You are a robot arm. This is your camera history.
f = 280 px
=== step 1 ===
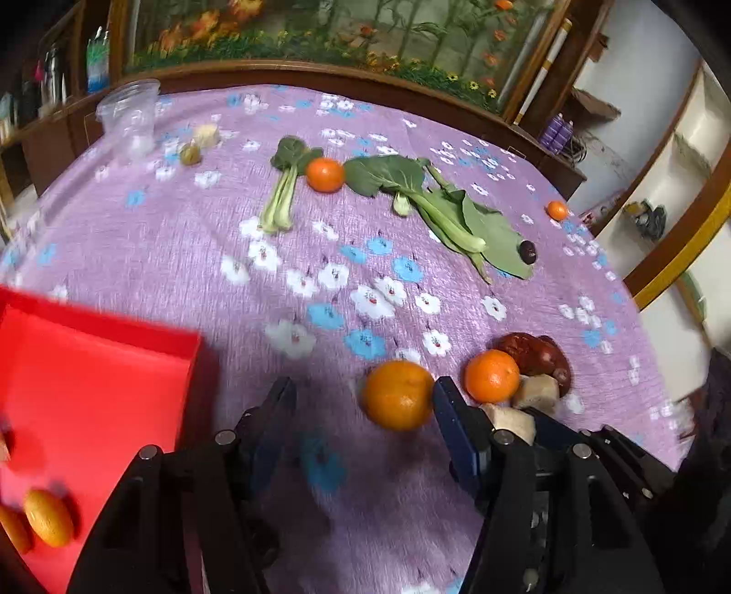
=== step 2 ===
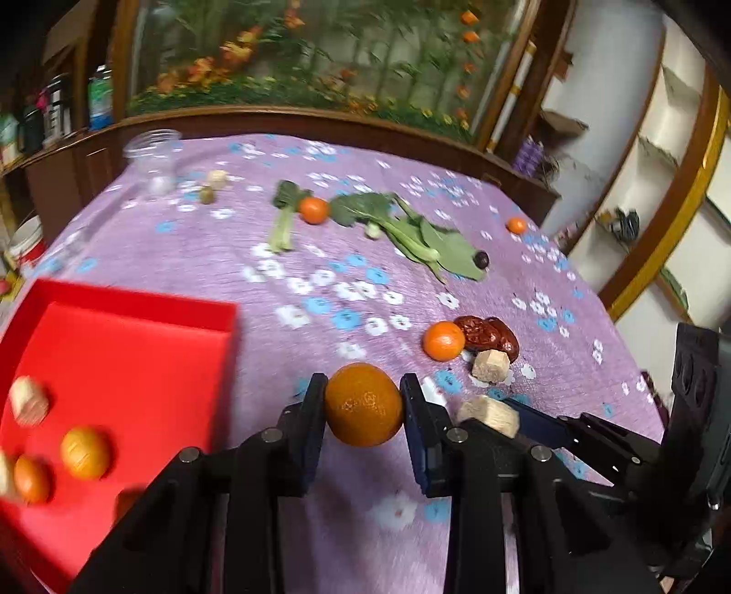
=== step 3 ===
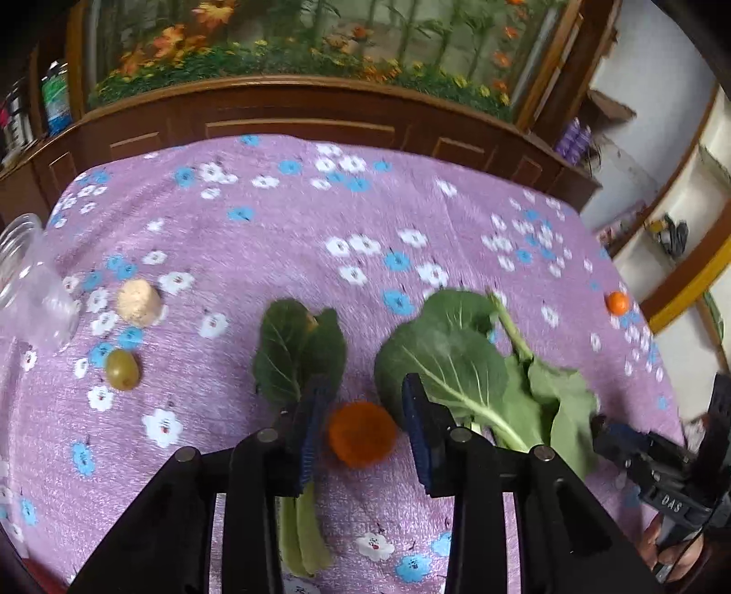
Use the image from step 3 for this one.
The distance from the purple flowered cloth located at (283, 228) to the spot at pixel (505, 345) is 8.0 inches.
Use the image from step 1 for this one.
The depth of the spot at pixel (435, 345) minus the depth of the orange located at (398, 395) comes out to 2.1 inches.
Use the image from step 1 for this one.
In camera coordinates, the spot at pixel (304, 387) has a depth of 5.3 inches.
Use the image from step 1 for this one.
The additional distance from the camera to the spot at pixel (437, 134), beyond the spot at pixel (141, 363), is 12.0 inches.
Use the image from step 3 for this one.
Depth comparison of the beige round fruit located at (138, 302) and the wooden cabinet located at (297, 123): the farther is the wooden cabinet.
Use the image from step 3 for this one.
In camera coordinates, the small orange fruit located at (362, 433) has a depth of 4.9 inches.
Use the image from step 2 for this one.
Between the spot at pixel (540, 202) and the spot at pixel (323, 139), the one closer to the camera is the spot at pixel (323, 139).
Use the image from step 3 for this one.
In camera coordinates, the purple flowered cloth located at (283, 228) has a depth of 8.7 inches.
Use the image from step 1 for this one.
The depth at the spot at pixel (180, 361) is 4.8 inches.
